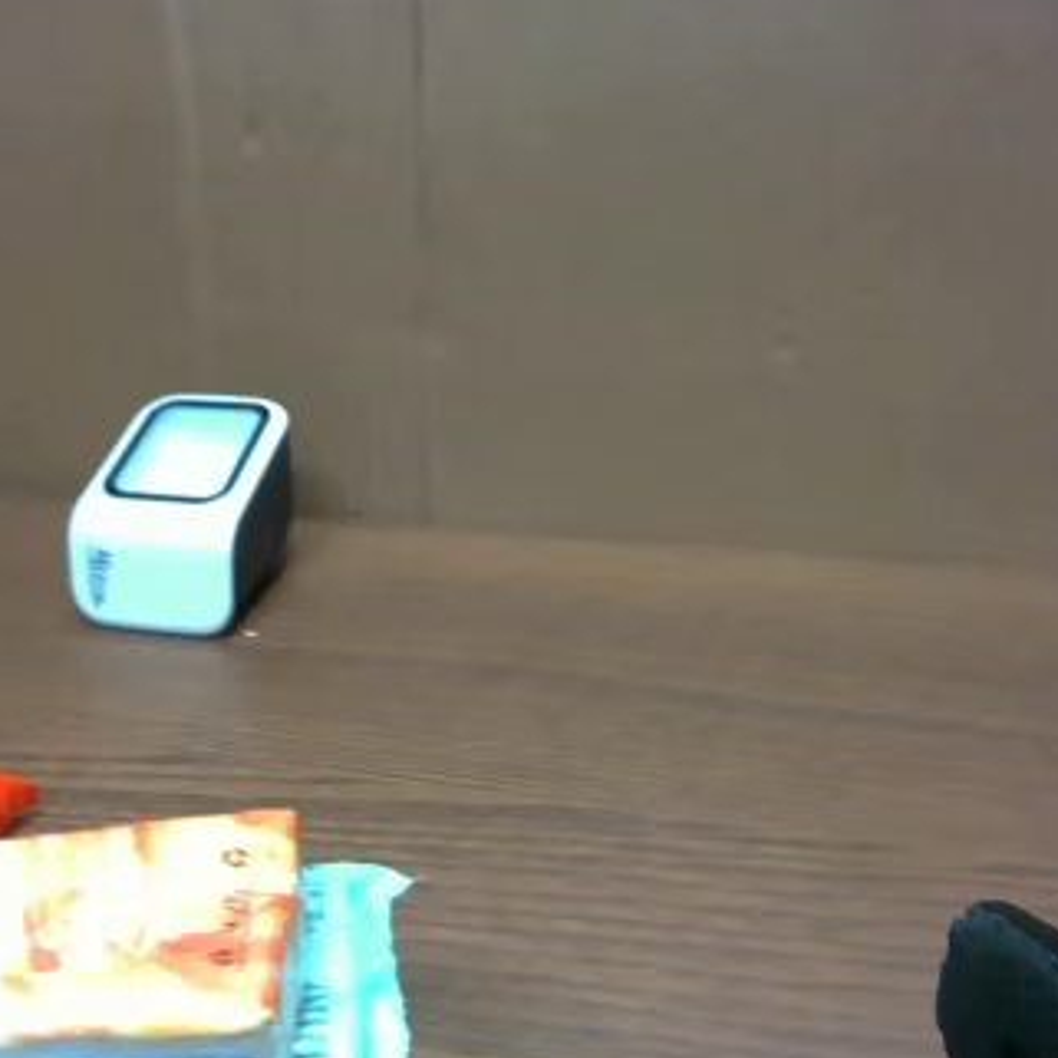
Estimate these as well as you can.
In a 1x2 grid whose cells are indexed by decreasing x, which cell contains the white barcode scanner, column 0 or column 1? Column 1
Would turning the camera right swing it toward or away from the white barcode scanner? Away from
